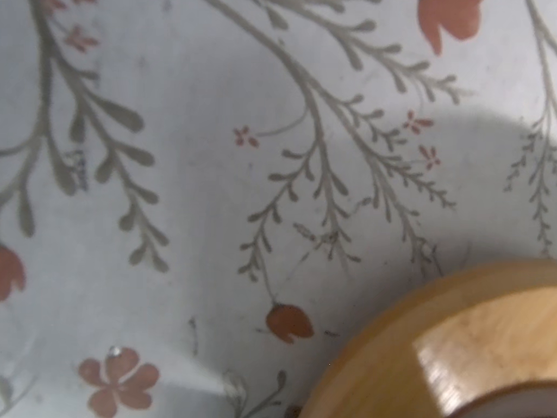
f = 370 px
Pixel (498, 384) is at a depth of 6.2 cm.
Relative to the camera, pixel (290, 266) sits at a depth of 8.5 cm.
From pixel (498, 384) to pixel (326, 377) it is 3.4 cm.
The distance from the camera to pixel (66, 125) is 7.7 cm.
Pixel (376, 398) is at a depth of 6.3 cm.
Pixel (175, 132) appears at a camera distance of 7.8 cm.
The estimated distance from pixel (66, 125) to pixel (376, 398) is 7.3 cm.
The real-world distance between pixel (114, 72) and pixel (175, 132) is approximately 1.3 cm.
